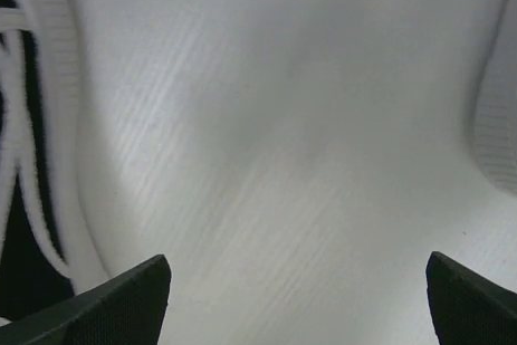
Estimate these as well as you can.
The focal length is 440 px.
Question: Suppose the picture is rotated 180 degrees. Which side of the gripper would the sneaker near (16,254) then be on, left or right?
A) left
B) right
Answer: B) right

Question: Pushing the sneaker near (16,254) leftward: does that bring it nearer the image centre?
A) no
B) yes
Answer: A) no

